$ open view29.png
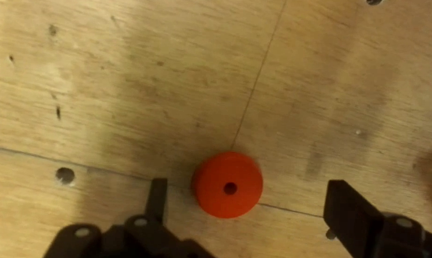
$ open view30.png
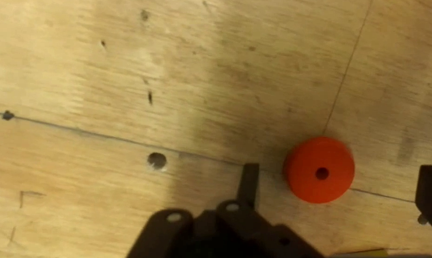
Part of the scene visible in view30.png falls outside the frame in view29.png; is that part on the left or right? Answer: left
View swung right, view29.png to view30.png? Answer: no
